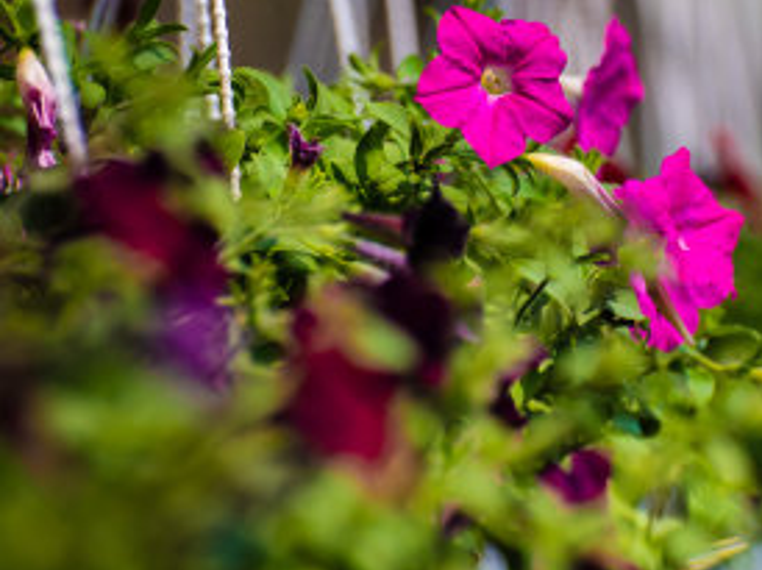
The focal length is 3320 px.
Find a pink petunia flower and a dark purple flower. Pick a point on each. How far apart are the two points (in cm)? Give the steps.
Pink petunia flower: at (682, 248), depth ≈ 120.2 cm
Dark purple flower: at (165, 259), depth ≈ 98.3 cm
Gap in the image plane ≈ 16.1 cm
Depth gap = 120.2 - 98.3 = 21.9 cm
Straight-line distance = √(gap in the image plane² + depth gap²) = √(16.1² + 21.9²) = 27.2 cm
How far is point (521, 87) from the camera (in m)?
1.207
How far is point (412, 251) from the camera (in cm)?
110.3
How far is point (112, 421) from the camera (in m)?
0.906
